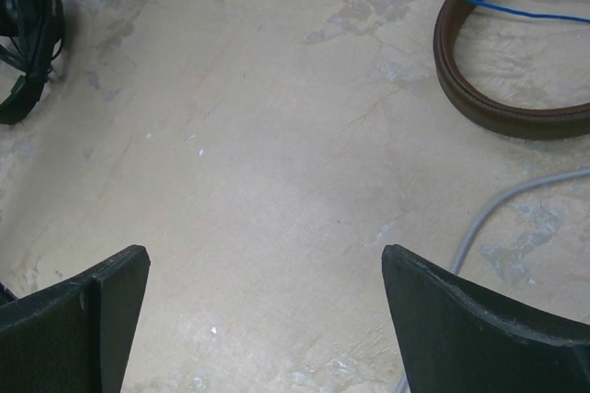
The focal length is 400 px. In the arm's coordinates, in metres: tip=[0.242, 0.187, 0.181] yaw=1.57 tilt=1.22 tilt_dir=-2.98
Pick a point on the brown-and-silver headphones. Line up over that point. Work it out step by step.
Brown-and-silver headphones: at (534, 113)
Going straight down, the gripper lands at: (360, 292)
Gap right in the image ≈ 0.124 m
Gap up in the image ≈ 0.103 m
Image right, in the arm's axes = (cos(yaw), sin(yaw)) = (cos(1.57), sin(1.57)) = (0.001, 1.000)
Image up, in the arm's axes = (-sin(yaw), cos(yaw)) = (-1.000, 0.001)
Move = gap right × image right + gap up × image up = 0.124 × (0.001, 1.000) + 0.103 × (-1.000, 0.001) = (-0.103, 0.124) m
Goal = tip + move = (0.242, 0.187) + (-0.103, 0.124) = (0.139, 0.311) m
Length of the move = √((-0.103)² + 0.124²) = 0.161 m
Lined up before the move (within 0.02 m)? 0.161 ≥ 0.02, so no
